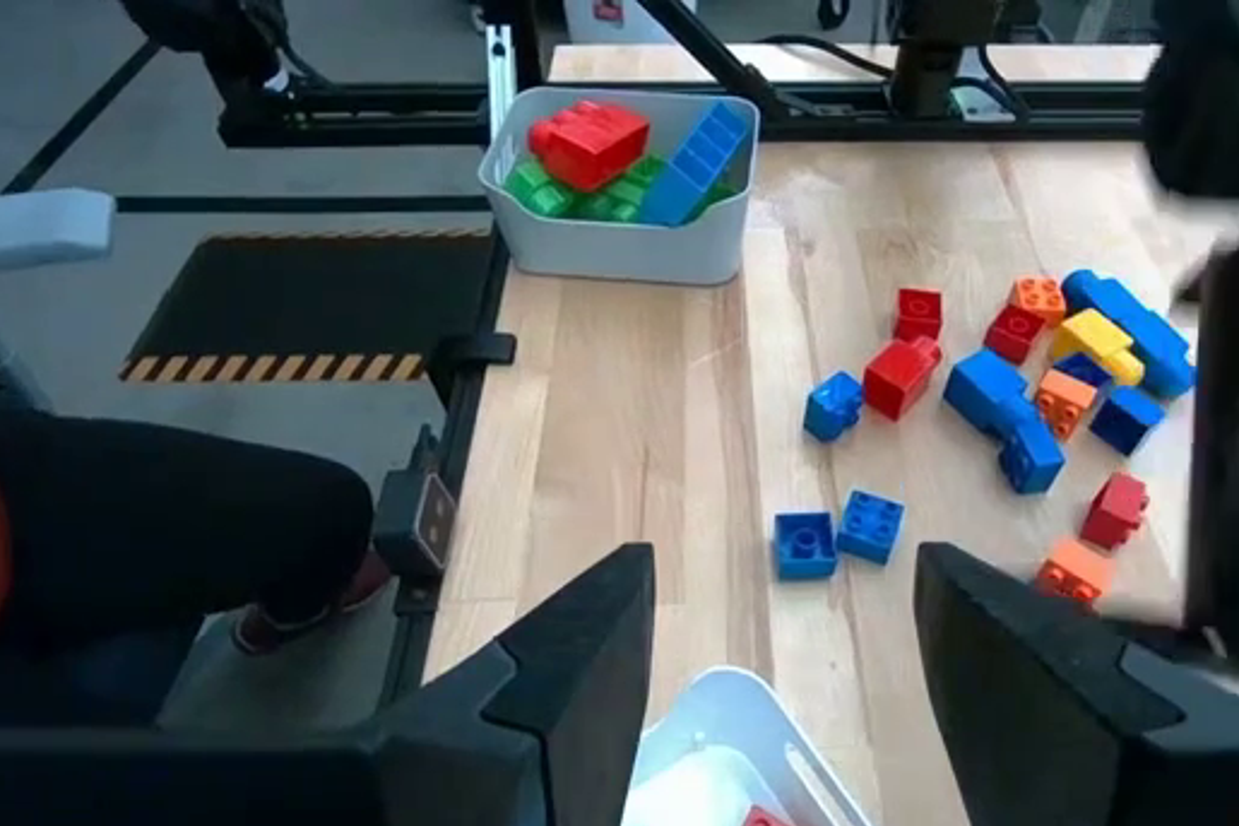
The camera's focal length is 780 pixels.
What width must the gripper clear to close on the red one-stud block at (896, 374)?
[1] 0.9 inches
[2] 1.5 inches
2
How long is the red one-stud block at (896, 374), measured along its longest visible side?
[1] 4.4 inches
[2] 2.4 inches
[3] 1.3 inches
2
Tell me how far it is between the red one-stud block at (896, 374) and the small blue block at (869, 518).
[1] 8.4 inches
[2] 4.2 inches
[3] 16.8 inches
2
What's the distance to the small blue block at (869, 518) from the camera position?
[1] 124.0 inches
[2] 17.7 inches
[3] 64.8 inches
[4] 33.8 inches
2
